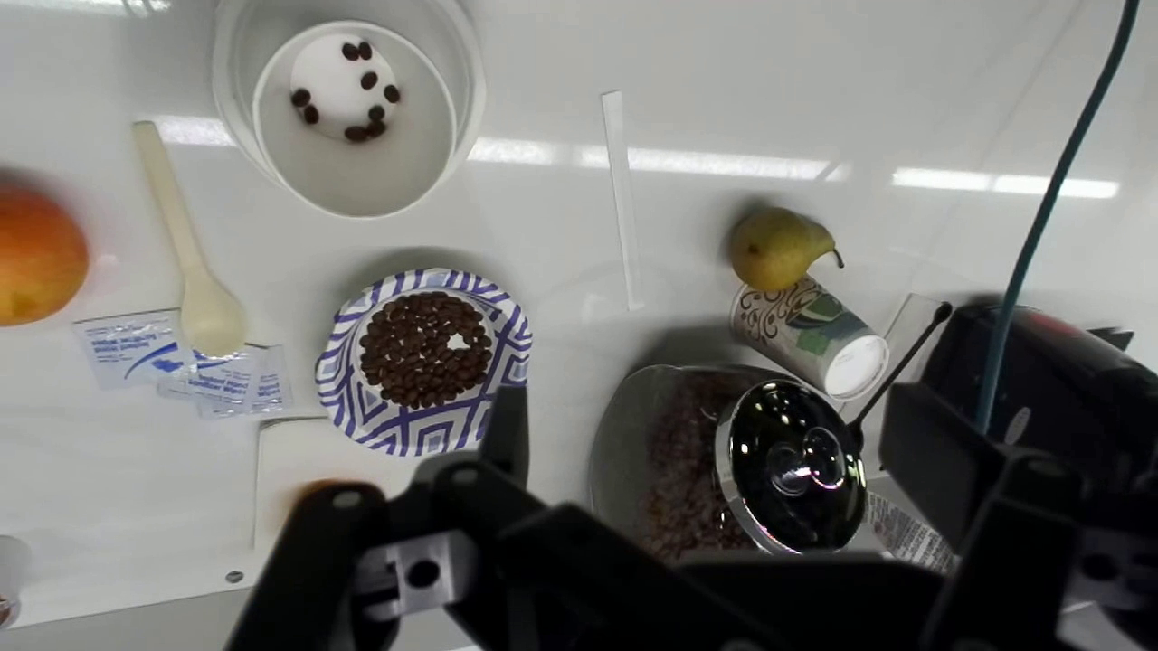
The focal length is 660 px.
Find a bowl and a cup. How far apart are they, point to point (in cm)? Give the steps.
Bowl: at (400, 430), depth ≈ 48.9 cm
Cup: at (793, 322), depth ≈ 53.0 cm
Gap in the image plane ≈ 31.3 cm
Depth gap = 53.0 - 48.9 = 4.1 cm
Straight-line distance = √(gap in the image plane² + depth gap²) = √(31.3² + 4.1²) = 31.6 cm
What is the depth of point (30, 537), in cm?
45.0
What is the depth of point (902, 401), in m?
0.150
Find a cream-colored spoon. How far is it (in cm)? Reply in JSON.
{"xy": [211, 308], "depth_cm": 41.7}
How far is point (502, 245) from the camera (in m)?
0.477
